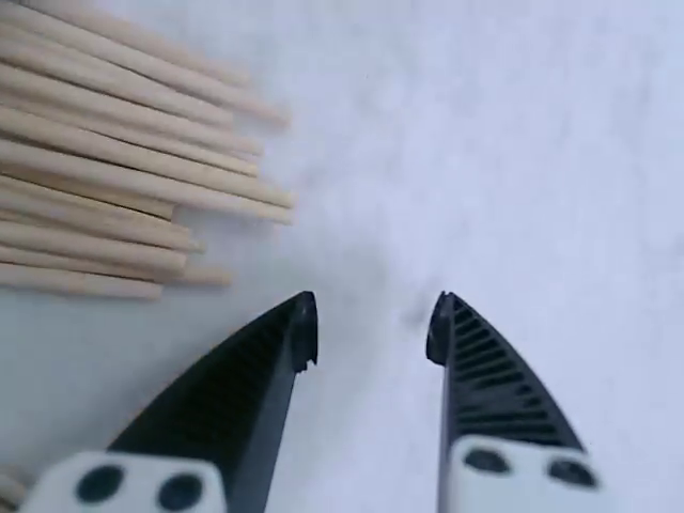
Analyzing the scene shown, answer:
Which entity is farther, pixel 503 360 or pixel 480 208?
pixel 480 208

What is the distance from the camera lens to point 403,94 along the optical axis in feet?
0.49

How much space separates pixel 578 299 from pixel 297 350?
0.309ft

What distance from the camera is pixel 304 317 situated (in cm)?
12.4

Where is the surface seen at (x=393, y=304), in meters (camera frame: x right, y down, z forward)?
(0.013, 0.014, 0.147)

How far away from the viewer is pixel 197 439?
8.6 centimetres

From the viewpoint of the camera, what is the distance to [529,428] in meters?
0.09

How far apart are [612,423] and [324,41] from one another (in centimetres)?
15.5

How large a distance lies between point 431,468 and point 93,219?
0.396ft

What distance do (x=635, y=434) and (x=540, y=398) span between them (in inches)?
3.73

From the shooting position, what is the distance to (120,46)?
0.427 feet

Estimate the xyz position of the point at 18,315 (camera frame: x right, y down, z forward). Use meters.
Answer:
(-0.088, 0.016, 0.127)

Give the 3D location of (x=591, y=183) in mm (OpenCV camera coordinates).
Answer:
(78, -24, 158)

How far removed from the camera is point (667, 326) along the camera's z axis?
160mm

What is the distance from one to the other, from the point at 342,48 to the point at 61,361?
0.393ft

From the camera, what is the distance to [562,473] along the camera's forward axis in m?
0.08

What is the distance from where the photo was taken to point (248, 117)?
139mm

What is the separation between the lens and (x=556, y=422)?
3.56 inches

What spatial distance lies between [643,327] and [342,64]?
0.13 metres

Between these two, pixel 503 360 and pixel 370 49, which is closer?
pixel 503 360

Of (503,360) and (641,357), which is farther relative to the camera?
(641,357)
